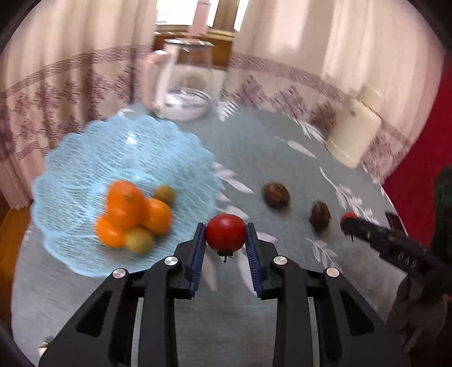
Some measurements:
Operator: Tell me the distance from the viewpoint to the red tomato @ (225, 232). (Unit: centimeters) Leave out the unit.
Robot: 10.8
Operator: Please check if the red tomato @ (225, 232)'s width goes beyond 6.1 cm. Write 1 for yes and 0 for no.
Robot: 0
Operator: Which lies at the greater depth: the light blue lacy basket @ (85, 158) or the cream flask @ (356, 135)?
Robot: cream flask
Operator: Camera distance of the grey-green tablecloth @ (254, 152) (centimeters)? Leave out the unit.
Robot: 32.8
